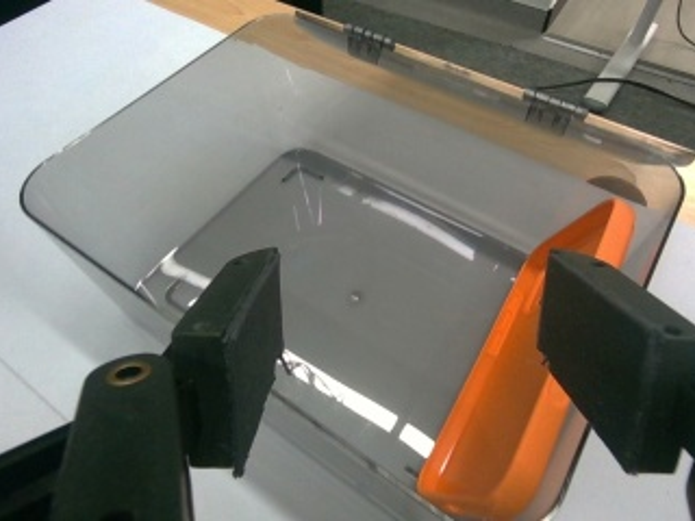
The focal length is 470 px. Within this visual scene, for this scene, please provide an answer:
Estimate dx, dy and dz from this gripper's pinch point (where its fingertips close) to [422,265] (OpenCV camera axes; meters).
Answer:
(0.031, -0.003, 0.170)

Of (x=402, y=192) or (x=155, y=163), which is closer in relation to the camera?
(x=155, y=163)

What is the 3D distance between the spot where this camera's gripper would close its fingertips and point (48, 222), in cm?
16.6

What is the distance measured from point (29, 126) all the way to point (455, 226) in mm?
332

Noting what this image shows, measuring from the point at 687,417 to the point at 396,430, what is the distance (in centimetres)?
17.6

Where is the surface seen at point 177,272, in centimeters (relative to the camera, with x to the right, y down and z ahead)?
(-10.2, 0.7, 28.7)

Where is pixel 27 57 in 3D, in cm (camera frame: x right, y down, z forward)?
(-28.1, -17.9, 42.5)

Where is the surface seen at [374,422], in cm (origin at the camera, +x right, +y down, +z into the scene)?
(1.4, 8.0, 23.2)

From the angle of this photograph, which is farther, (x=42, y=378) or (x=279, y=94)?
(x=279, y=94)

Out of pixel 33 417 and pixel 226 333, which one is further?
pixel 33 417

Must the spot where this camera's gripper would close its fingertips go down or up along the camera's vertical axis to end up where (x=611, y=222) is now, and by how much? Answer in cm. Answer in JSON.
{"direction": "up", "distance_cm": 2.3}

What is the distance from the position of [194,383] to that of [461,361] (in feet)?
0.652

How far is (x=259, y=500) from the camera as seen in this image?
218 mm

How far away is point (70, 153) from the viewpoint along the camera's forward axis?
0.209m

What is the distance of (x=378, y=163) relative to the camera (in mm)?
329

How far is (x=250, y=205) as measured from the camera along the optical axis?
0.314 metres

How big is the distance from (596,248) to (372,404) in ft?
0.423

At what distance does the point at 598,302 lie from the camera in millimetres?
78

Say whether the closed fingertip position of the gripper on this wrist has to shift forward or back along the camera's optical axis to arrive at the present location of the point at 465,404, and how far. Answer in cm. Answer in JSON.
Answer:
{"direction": "forward", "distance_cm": 11.8}

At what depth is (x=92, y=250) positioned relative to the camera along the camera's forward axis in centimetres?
23.8

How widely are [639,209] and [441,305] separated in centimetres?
11.0

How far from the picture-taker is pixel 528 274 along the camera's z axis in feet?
0.891

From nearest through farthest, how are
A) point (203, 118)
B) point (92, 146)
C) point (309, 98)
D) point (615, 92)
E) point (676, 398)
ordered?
1. point (676, 398)
2. point (92, 146)
3. point (203, 118)
4. point (309, 98)
5. point (615, 92)

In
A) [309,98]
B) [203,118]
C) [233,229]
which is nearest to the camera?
[203,118]

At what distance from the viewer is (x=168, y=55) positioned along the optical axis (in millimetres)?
419

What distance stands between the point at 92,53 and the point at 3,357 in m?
0.289

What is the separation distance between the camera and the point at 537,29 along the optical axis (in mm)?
1481
